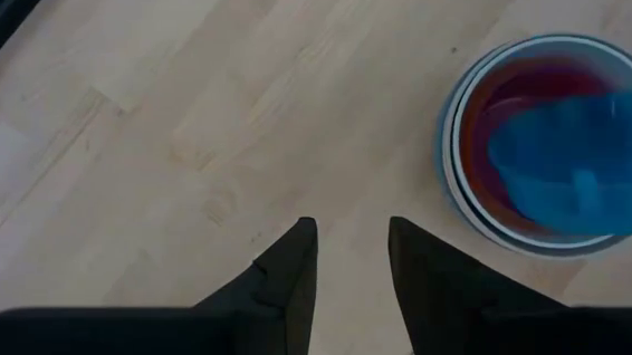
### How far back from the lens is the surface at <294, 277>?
about 0.069 m

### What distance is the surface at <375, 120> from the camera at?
about 0.340 m

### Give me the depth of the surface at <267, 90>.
about 0.337 m

